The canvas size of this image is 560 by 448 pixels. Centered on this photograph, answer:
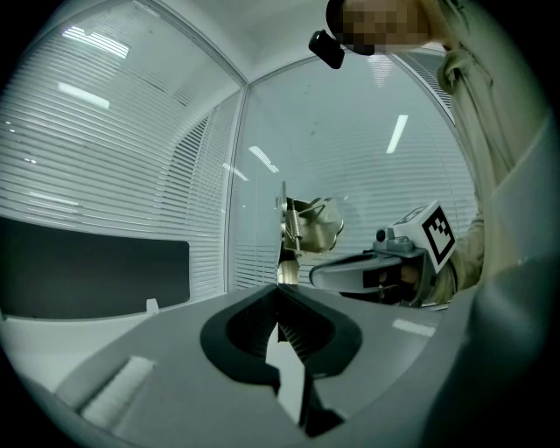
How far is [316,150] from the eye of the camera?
52.5 cm

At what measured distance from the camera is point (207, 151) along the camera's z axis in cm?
58.1

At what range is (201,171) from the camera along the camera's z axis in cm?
55.5

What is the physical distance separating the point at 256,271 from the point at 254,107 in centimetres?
108.7

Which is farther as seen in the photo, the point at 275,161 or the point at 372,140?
the point at 275,161

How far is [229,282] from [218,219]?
13.28 inches

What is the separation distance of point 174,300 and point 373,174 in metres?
0.868

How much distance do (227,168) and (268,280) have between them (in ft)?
2.101

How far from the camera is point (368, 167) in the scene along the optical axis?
1.387 feet

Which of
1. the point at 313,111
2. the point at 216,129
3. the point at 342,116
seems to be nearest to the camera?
the point at 342,116

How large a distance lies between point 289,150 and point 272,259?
515 millimetres

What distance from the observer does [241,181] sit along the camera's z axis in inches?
27.66

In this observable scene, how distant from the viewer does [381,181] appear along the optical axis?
0.400m

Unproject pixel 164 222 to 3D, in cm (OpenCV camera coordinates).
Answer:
(-43.4, -0.2, 40.2)

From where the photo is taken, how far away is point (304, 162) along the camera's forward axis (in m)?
0.544

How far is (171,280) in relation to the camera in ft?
1.213

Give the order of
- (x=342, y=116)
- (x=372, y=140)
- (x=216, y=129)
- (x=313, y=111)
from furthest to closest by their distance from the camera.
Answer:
(x=216, y=129), (x=313, y=111), (x=342, y=116), (x=372, y=140)

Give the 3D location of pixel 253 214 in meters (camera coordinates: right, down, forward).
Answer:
(-0.131, -0.042, 0.641)

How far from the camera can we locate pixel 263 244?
59.6 cm

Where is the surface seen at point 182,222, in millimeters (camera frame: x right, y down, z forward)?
(-400, -2, 471)

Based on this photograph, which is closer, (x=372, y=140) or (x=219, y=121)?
(x=372, y=140)

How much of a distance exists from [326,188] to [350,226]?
17.0 centimetres

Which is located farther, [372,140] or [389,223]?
[372,140]
